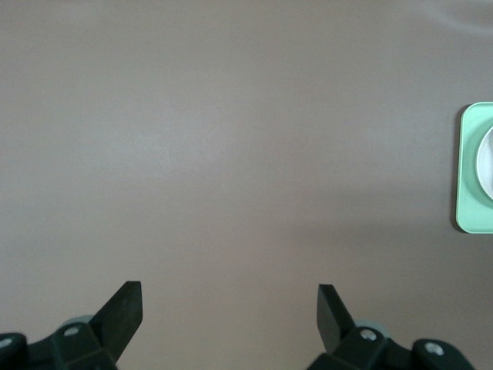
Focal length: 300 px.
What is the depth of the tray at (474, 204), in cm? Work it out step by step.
Actual size ≈ 26.4 cm
Opposite edges: (474, 103), (474, 233)
Size in the image = 233 - 103 = 130 px
Distance from the camera = focal length * actual size / size in the image = 300 * 26.4 / 130 = 60.9 cm
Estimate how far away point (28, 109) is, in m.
0.642
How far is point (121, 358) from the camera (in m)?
0.672
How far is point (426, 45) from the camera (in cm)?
59.8
